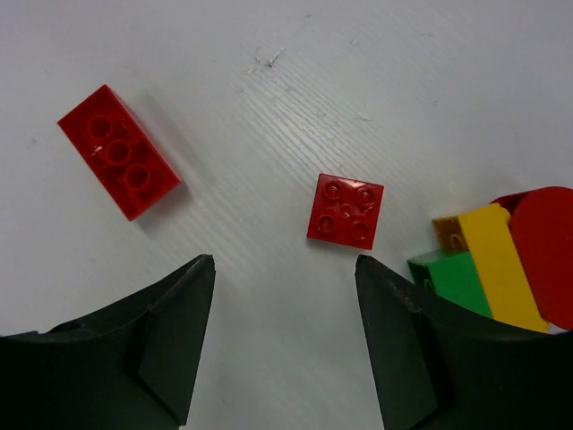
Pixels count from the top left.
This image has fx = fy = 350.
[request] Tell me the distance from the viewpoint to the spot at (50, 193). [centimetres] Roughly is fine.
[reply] 19 cm
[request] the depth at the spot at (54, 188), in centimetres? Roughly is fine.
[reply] 19 cm
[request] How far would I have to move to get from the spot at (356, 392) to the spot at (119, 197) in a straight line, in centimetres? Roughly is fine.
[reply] 15 cm
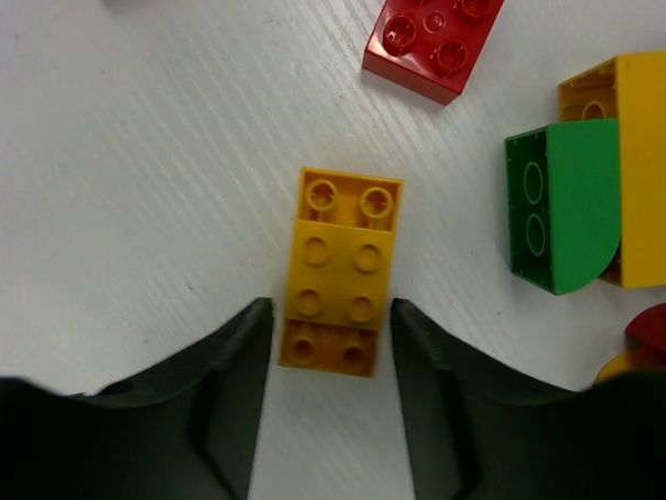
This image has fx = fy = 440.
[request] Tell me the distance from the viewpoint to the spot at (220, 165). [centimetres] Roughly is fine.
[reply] 15 cm
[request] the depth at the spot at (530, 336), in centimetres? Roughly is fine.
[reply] 16 cm
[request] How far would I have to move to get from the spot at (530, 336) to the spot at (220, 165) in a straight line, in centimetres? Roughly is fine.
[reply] 12 cm
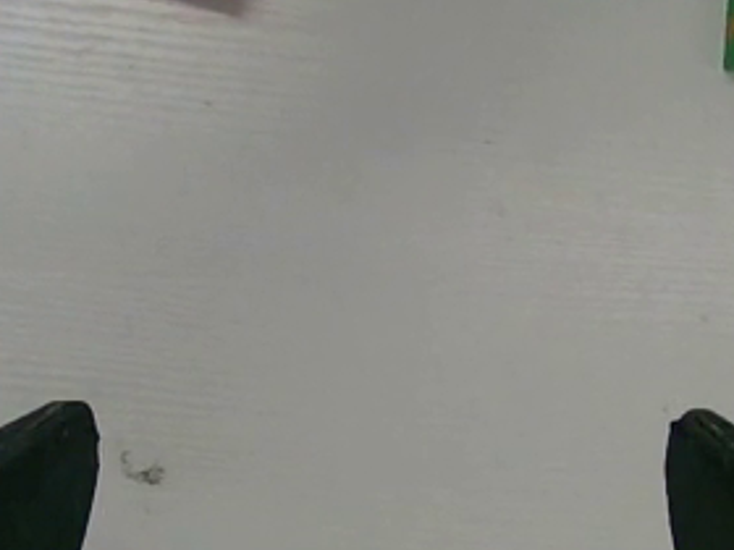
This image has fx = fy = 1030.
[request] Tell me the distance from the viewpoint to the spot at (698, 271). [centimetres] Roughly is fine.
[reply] 40 cm
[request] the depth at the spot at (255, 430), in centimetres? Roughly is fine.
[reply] 36 cm
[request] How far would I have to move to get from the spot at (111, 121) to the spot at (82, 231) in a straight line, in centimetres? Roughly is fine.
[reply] 4 cm
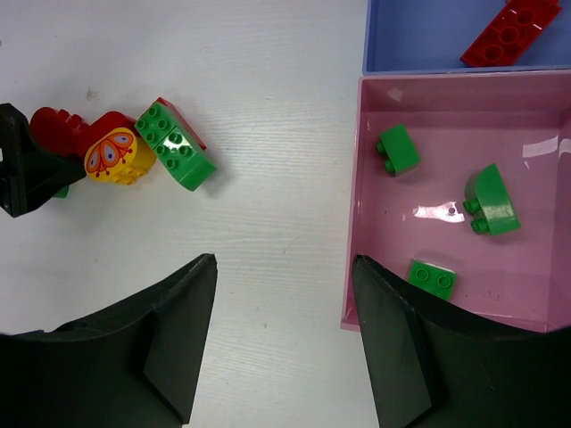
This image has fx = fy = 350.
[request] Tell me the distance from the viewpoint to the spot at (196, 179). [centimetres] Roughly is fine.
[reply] 31 cm
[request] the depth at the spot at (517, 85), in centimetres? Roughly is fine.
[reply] 22 cm
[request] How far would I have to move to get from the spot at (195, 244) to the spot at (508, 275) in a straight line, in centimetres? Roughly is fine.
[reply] 26 cm
